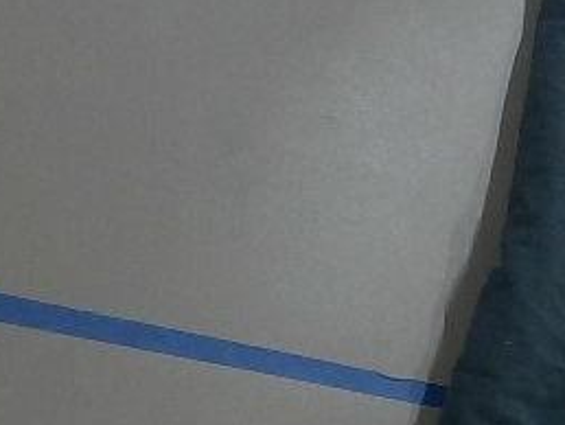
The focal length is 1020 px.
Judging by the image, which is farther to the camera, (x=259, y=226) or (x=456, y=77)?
(x=456, y=77)

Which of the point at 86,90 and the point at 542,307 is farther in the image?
the point at 542,307

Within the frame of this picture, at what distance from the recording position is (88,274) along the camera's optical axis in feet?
1.275

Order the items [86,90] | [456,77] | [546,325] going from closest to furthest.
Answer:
[86,90], [546,325], [456,77]

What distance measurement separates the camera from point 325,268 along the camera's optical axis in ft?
1.390

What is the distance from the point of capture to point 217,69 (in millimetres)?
432

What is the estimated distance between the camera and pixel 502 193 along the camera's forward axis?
468 millimetres

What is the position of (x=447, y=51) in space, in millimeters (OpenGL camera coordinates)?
(77, 76, -478)

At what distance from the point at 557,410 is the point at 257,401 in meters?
0.134

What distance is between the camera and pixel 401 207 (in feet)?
1.462

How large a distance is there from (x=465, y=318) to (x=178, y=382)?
13.2 cm

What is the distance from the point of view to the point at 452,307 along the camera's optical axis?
44.2 cm

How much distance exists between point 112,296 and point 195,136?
7.4 centimetres

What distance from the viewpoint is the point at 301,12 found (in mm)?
454

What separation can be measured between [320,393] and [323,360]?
0.044ft

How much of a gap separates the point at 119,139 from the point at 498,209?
0.173 m

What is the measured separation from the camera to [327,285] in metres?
0.422

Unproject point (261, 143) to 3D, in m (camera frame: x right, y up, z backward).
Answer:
(-0.008, 0.028, -0.429)

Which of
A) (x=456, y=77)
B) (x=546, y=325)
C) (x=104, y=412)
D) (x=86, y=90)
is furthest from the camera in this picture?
(x=456, y=77)

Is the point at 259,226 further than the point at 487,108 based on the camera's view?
No

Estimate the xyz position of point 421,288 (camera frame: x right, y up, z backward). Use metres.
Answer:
(0.060, -0.033, -0.438)

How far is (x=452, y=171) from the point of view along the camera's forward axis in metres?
0.460

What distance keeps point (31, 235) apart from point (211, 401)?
0.293 feet
